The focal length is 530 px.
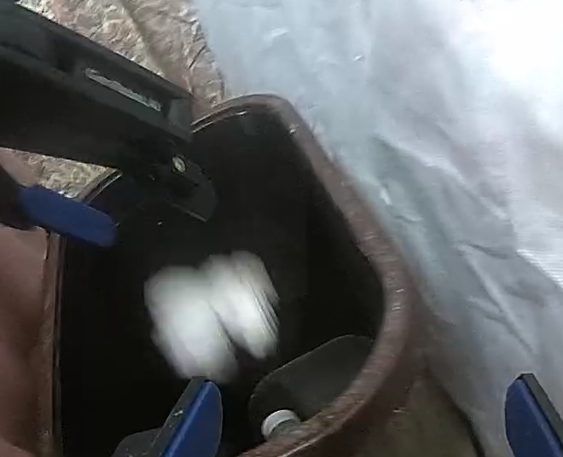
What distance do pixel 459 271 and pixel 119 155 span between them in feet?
0.702

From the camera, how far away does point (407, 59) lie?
0.242 meters

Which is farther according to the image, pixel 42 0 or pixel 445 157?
pixel 42 0

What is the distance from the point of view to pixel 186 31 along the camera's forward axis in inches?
33.56

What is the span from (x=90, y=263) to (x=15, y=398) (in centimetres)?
14.5

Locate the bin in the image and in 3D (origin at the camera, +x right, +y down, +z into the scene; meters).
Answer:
(389, 312), at (0.044, 0.034, 0.210)

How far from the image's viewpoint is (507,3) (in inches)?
6.38

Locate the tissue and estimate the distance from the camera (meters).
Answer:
(210, 316), 0.502 meters

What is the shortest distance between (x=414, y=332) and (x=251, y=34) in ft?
1.352

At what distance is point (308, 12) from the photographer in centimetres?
36.0

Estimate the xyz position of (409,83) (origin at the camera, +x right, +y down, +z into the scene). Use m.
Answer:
(0.063, -0.074, 0.253)

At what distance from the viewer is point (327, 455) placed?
0.617 ft

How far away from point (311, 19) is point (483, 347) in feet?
0.850

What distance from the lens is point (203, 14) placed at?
598mm

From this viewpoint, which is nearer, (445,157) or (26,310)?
(445,157)

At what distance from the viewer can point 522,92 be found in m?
0.172

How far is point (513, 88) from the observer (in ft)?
0.576

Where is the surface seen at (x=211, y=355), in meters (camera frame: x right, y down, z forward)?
(-0.073, 0.127, 0.520)

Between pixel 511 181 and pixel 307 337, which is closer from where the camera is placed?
pixel 511 181
